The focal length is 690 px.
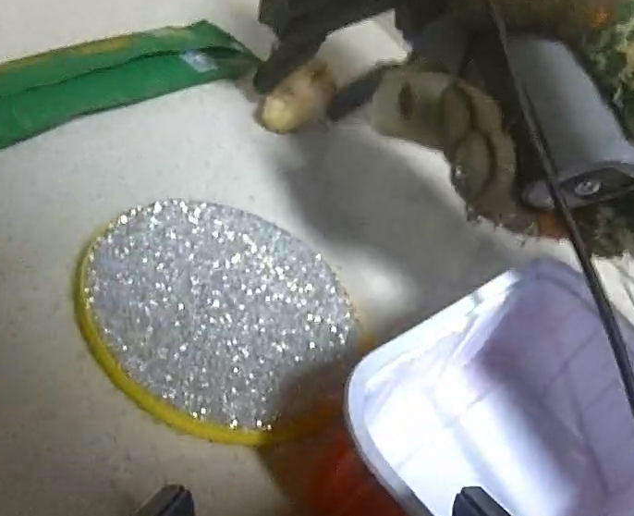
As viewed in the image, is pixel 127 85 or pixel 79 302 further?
pixel 127 85

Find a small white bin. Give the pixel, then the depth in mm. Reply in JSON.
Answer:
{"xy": [528, 417], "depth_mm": 281}

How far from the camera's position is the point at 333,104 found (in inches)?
14.43

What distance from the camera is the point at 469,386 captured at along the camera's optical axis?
0.279 metres

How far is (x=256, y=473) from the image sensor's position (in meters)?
0.216

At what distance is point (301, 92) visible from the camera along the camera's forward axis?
35.2cm

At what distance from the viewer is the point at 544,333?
0.935 feet

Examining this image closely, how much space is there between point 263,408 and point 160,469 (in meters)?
0.041

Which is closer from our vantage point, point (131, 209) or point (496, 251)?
point (131, 209)

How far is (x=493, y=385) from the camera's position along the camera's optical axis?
0.287m

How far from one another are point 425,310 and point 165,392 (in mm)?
128

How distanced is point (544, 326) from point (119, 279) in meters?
0.174

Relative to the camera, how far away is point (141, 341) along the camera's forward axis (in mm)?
225

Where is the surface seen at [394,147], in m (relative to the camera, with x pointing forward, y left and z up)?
(0.406, -0.045, 0.066)

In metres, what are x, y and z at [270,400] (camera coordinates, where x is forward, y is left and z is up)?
(0.230, 0.016, -0.048)

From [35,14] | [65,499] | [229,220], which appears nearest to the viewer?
[65,499]

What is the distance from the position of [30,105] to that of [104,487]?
0.582 ft

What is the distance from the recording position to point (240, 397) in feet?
0.742
